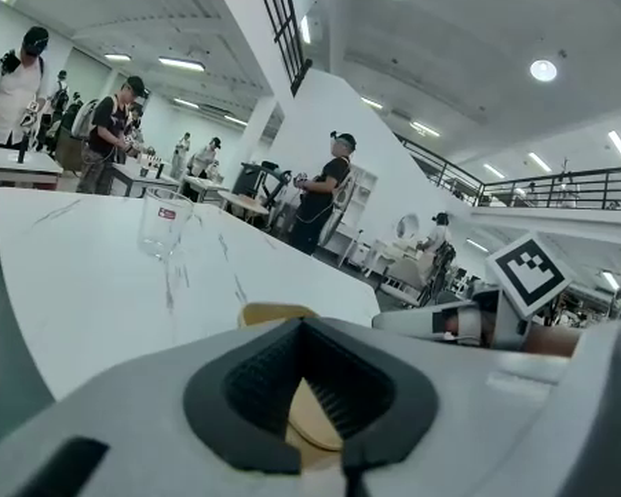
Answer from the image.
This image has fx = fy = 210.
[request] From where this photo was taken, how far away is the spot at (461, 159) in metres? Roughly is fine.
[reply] 5.8 m
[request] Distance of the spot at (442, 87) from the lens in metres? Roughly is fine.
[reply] 4.5 m
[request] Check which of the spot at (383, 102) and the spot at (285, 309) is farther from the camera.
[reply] the spot at (383, 102)
